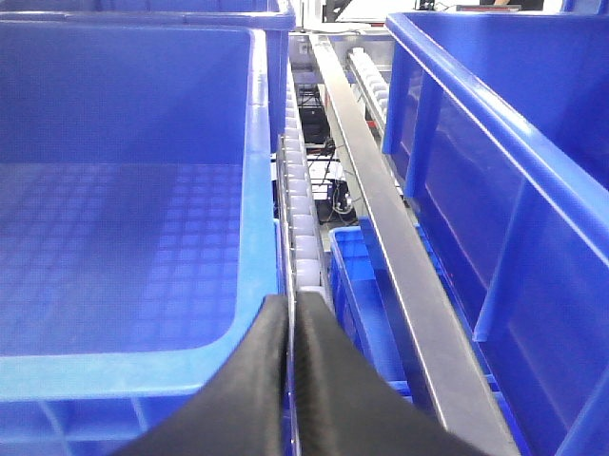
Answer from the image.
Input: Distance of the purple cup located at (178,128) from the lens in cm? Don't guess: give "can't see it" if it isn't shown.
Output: can't see it
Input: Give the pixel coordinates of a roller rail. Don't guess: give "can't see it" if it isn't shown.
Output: (303,218)
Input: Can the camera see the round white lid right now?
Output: no
